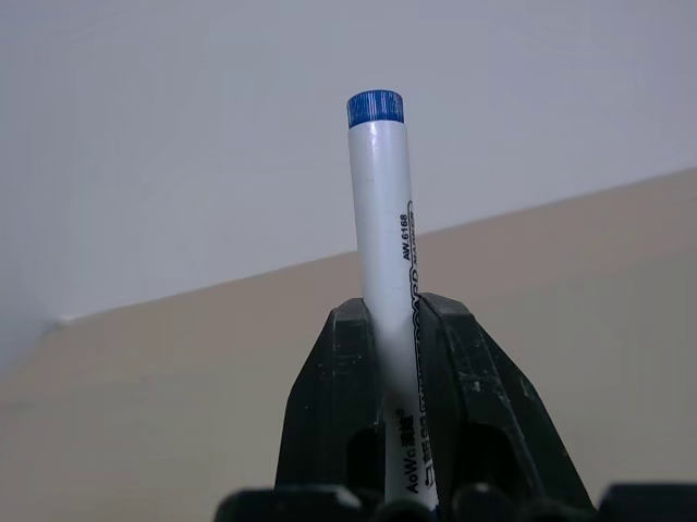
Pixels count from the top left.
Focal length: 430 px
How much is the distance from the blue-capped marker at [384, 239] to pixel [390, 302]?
That's roughly 1.3 centimetres.
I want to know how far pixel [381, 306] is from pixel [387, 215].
About 1.9 centimetres.
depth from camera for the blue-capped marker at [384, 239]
Estimated at 9.2 centimetres.
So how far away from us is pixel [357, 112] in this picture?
Maybe 9.2 centimetres.
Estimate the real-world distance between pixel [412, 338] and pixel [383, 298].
Around 1.0 centimetres, point to point.
